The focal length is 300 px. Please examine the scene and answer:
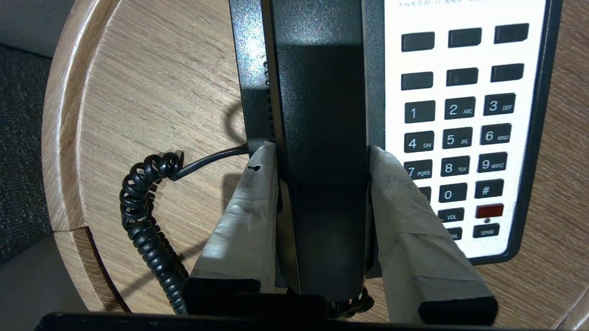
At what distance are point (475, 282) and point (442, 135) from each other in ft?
0.322

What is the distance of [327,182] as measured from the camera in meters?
0.142

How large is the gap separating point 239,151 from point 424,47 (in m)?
0.120

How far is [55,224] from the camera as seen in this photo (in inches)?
7.37

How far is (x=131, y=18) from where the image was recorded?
0.178 meters

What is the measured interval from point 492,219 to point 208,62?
0.193 m

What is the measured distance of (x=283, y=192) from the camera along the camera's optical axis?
0.467ft

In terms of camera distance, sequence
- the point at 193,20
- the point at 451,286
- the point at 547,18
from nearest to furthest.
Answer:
1. the point at 451,286
2. the point at 547,18
3. the point at 193,20

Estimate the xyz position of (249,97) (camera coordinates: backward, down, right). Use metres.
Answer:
(-0.161, -0.038, -0.026)

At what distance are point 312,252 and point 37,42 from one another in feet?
1.700

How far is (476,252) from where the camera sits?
179 mm

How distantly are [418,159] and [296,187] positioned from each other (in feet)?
0.230

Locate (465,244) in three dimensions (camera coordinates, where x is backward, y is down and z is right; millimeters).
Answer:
(-177, 44, 98)

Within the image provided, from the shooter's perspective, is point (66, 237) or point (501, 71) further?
point (66, 237)

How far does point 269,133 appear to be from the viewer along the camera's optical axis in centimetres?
16.5

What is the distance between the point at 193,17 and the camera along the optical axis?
181mm

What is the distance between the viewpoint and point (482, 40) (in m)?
0.146

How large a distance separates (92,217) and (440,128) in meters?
0.218

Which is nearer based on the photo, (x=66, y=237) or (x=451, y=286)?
(x=451, y=286)

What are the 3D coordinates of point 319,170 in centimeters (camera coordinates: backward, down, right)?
(-14.0, 0.1, 1.0)

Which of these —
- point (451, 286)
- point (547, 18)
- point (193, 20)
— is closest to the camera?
point (451, 286)

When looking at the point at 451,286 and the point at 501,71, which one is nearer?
the point at 451,286

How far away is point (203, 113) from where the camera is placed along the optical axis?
0.633ft
